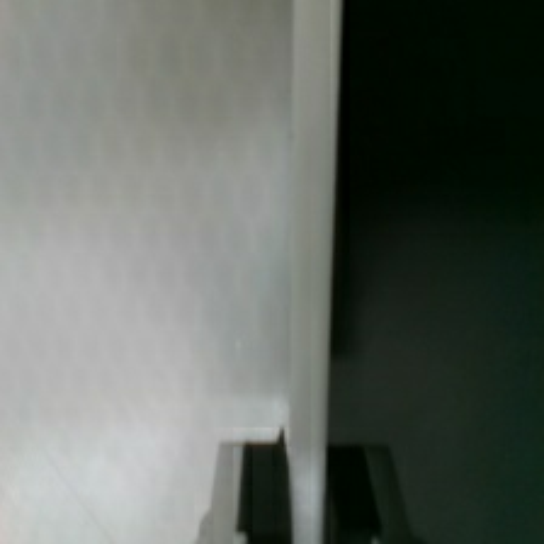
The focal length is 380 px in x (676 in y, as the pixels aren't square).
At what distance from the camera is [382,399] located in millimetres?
114

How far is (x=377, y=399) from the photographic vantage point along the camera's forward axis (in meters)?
0.115
